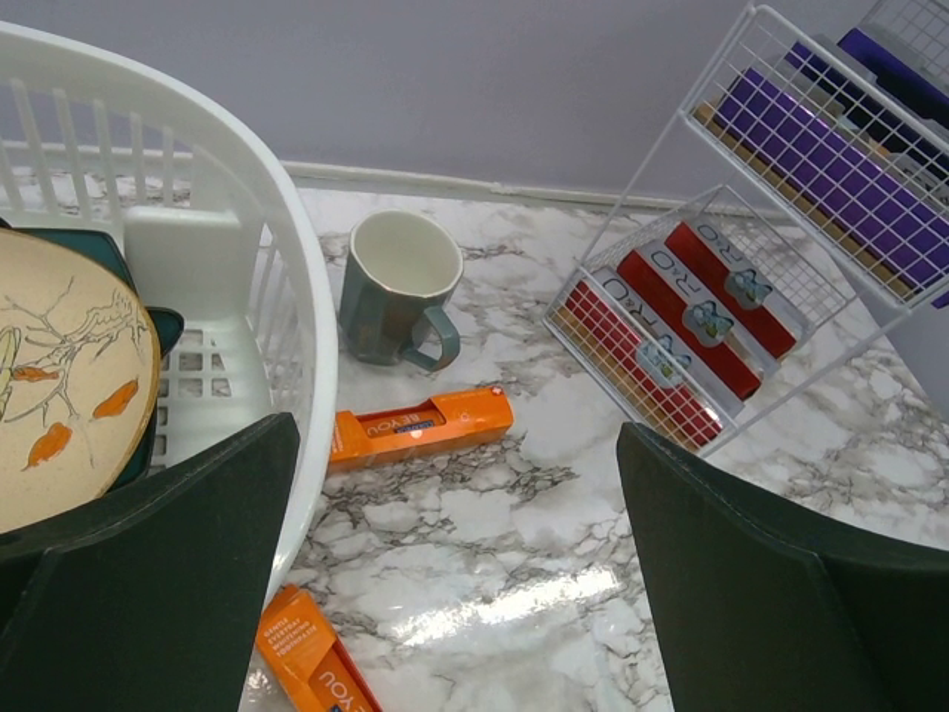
When the gripper slides sideways to push the grey-green mug, which side of the gripper leads, right or left, from the camera's view?

left

If I push the orange box seen at (298,644) from its right side, will it move away from the centre or toward the centre of the photo?

away from the centre

A stop to keep the grey-green mug from being shoved away by the gripper should go on which side of the grey-green mug, left or right, in the camera's view?

left

